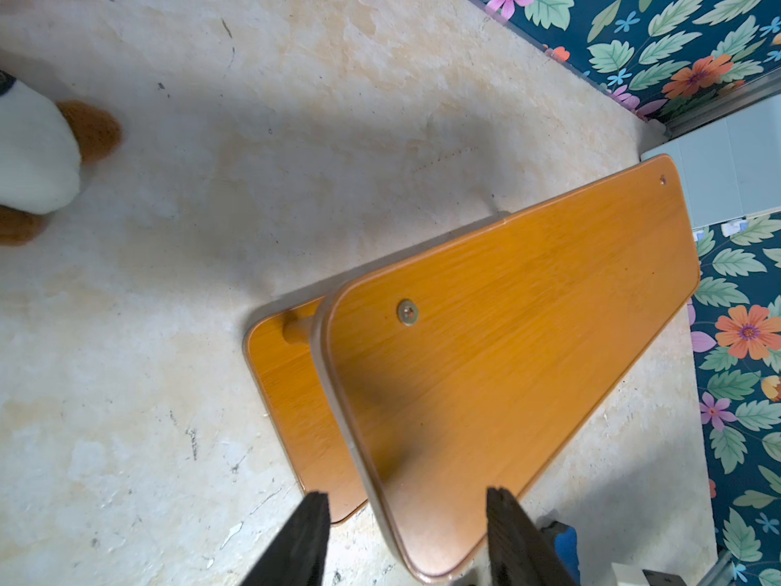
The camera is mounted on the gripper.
[request] In the image from the wrist camera, what shift lines the gripper up on the plush toy? [centimetres] Answer in a sentence.
[reply] The sideways and vertical offset from the gripper's axis to the plush toy is 16.9 cm left and 8.1 cm up.
[request] From the fingertips, how far forward (along the gripper axis) is the plush toy? [centimetres] Answer in a sentence.
[reply] Only counting the approach direction, the plush toy is forward of the fingertip plane by 9.8 cm.
